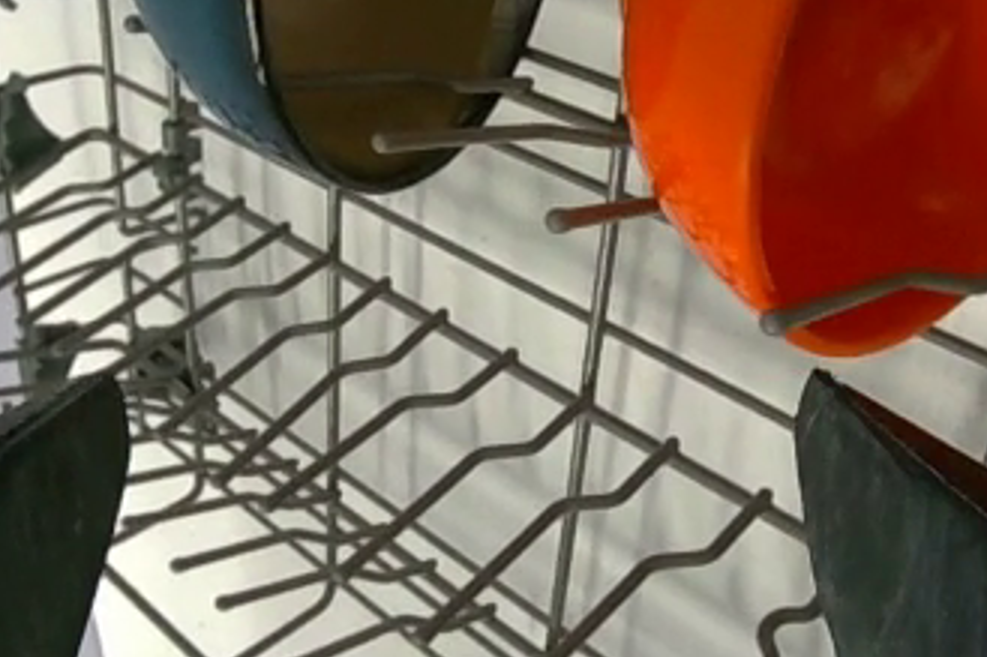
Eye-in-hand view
**In the picture, is moving to the orange-red bowl near (895, 4) from the centre a move towards or away from the right edge? Format: JSON**
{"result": "towards"}

**Does the orange-red bowl near (895, 4) appear somewhere other than right of the photo's centre? Format: JSON**
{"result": "no"}

